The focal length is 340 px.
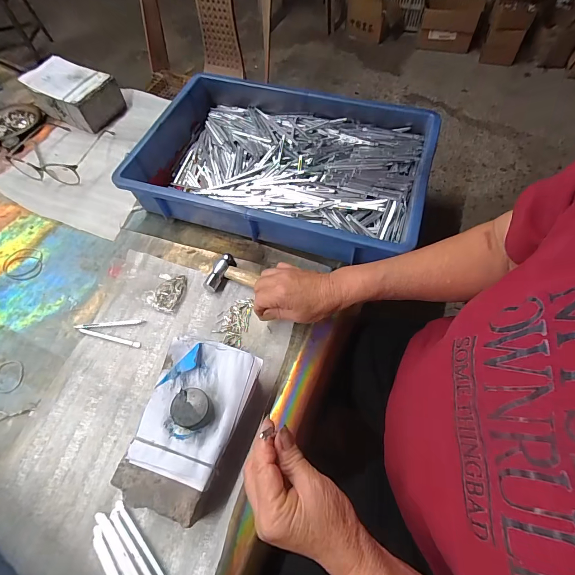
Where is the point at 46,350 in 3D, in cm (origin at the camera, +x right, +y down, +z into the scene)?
(-31.0, 8.2, 43.5)

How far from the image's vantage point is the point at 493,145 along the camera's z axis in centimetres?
126.7

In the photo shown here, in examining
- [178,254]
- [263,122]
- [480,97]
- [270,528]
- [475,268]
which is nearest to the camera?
[270,528]

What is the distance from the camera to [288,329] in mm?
442

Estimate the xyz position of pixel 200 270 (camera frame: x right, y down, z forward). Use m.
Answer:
(-0.126, -0.024, 0.490)

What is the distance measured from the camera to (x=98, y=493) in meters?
0.352

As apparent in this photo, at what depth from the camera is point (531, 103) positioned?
1305 millimetres

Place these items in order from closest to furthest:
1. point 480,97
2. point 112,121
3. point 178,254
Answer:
point 178,254 < point 112,121 < point 480,97

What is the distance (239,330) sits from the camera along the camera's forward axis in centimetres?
44.7

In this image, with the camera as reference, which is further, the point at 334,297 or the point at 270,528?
the point at 334,297

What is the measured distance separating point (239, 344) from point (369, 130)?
0.399 m

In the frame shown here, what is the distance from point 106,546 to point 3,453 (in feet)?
0.533

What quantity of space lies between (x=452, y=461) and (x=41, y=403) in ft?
1.433

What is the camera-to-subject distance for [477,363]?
9.34 inches

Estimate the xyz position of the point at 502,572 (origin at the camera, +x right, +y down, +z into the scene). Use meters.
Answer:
(0.125, 0.165, 0.196)

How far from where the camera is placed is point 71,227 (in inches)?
20.92

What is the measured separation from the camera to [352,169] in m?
0.510

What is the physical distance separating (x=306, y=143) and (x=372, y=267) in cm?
27.6

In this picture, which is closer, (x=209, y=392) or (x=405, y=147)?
(x=209, y=392)

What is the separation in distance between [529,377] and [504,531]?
9.0 centimetres

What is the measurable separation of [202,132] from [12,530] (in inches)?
23.68

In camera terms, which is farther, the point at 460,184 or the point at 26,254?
the point at 460,184

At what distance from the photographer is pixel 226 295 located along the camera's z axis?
470mm
